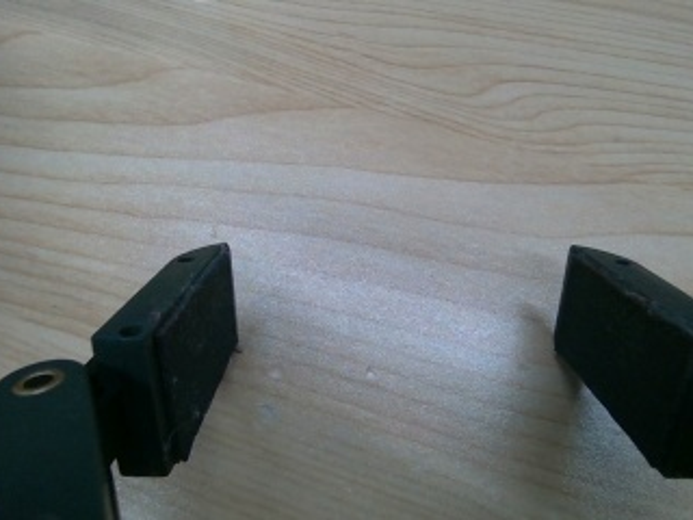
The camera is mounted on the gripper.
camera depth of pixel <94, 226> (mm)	123
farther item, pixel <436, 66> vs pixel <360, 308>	pixel <436, 66>
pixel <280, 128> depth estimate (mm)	137
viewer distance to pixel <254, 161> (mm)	132
